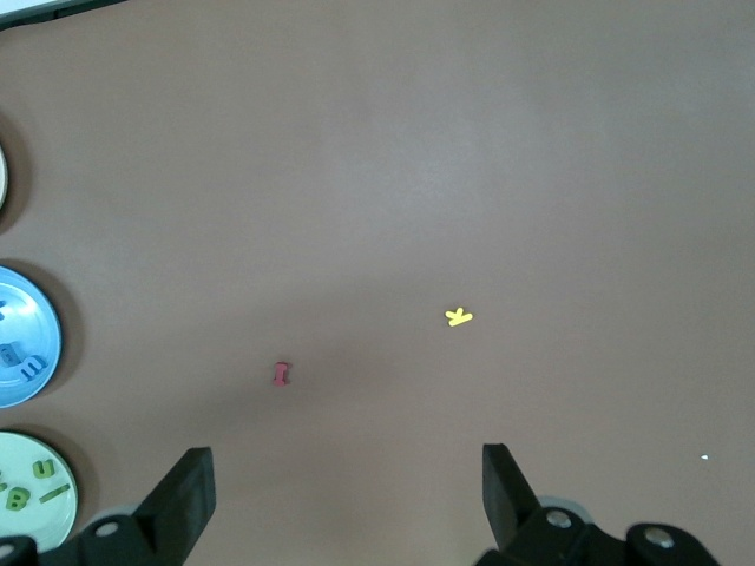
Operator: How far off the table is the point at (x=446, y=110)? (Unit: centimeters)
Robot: 0.0 centimeters.
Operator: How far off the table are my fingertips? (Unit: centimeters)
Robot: 45.7 centimeters.
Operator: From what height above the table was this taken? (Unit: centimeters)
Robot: 61.2 centimeters.
